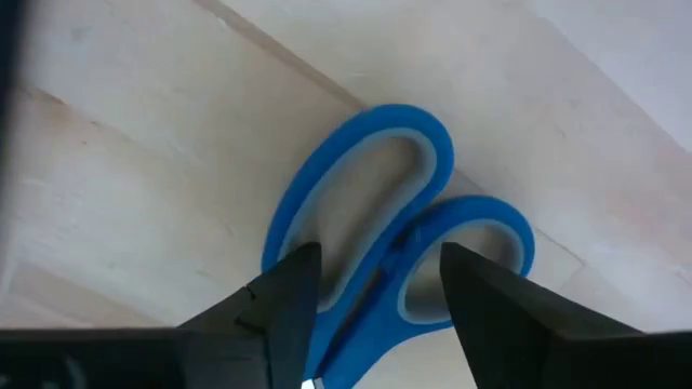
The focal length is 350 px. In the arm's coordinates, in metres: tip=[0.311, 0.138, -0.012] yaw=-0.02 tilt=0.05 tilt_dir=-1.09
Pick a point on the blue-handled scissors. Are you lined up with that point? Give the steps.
Blue-handled scissors: pixel (378, 249)
Going straight down, the gripper lands at: (379, 256)
Error right in the picture ≈ 0.000 m
Error up in the picture ≈ 0.004 m
Picture right, in the arm's axes = (cos(yaw), sin(yaw)) = (cos(-0.02), sin(-0.02)) = (1.000, -0.020)
Picture up, in the arm's axes = (-sin(yaw), cos(yaw)) = (0.020, 1.000)
Move = error right · picture right + error up · picture up = 0.000 · (1.000, -0.020) + 0.004 · (0.020, 1.000) = (0.000, 0.004) m
Goal = tip + move = (0.311, 0.138) + (0.000, 0.004) = (0.311, 0.142) m
Length of the move = √(0.000² + 0.004²) = 0.004 m
Lined up (within 0.02 m)? 0.004 < 0.02, so yes
